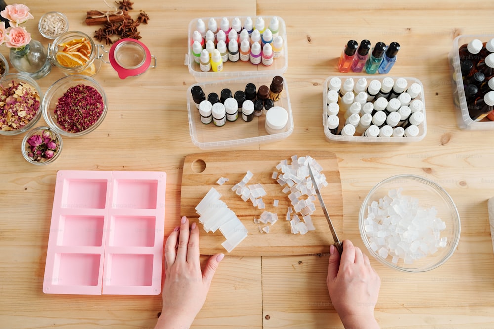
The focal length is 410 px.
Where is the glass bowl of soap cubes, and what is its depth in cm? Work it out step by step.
Pixel: (410, 224)
Edge pixels: (364, 199), (455, 248)
Span in the image = √((455 - 364)² + (248 - 199)²) = 103 px
True span ≈ 19.3 cm
Distance = focal length × true span / span in the image = 410 × 19.3 / 103 = 76.8 cm
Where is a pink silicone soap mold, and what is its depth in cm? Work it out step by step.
Pixel: (106, 233)
Edge pixels: (81, 293), (132, 172)
Span in the image = √((132 - 81)² + (293 - 172)²) = 131 px
True span ≈ 24.6 cm
Distance = focal length × true span / span in the image = 410 × 24.6 / 131 = 77.0 cm
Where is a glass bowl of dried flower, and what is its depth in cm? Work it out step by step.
Pixel: (74, 105)
Edge pixels: (43, 116), (105, 95)
Span in the image = √((105 - 43)² + (116 - 95)²) = 65 px
True span ≈ 12.8 cm
Distance = focal length × true span / span in the image = 410 × 12.8 / 65 = 80.7 cm
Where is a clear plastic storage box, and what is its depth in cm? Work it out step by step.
Pixel: (365, 138)
Edge pixels: (322, 111), (425, 115)
Span in the image = √((425 - 322)² + (115 - 111)²) = 103 px
True span ≈ 19.9 cm
Distance = focal length × true span / span in the image = 410 × 19.9 / 103 = 79.2 cm
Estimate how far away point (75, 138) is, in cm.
80.8
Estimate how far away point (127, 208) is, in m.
0.77
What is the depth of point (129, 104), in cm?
82.4
